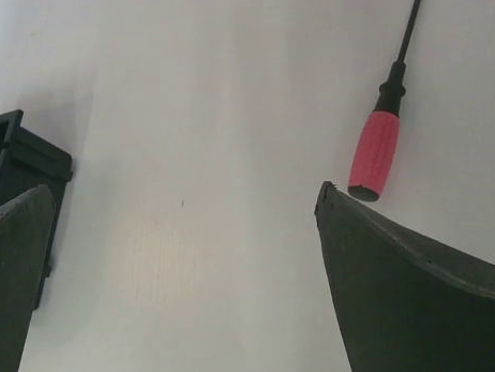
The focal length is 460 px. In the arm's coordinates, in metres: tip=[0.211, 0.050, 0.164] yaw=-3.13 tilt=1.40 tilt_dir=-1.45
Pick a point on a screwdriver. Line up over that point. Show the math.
Screwdriver: pixel (376, 146)
Going straight down, the gripper lands at: (331, 278)
Error right in the picture ≈ 0.040 m
Error up in the picture ≈ 0.075 m
Picture right, in the arm's axes = (cos(yaw), sin(yaw)) = (cos(-3.13), sin(-3.13)) = (-1.000, -0.012)
Picture up, in the arm's axes = (-sin(yaw), cos(yaw)) = (0.012, -1.000)
Move = error right · picture right + error up · picture up = 0.040 · (-1.000, -0.012) + 0.075 · (0.012, -1.000) = (-0.039, -0.075) m
Goal = tip + move = (0.211, 0.050) + (-0.039, -0.075) = (0.172, -0.025) m
Distance to move = √((-0.039)² + (-0.075)²) = 0.085 m
Lined up before moving (within 0.02 m)? 0.085 ≥ 0.02, so no
